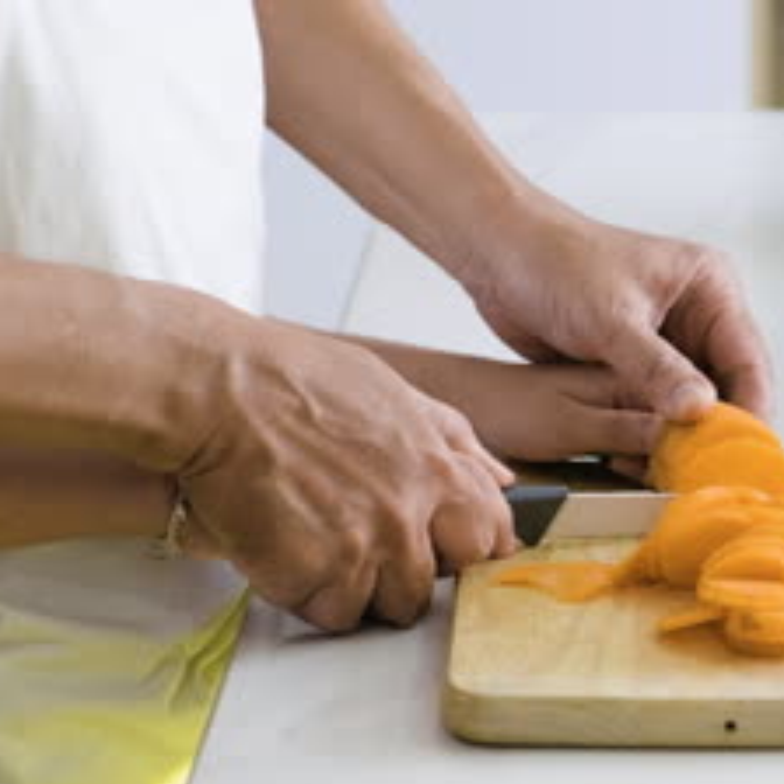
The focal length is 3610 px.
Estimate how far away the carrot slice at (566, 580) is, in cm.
146.4
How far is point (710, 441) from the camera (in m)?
1.584
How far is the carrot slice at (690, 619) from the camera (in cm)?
139.7
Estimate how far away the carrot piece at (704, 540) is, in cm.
143.7
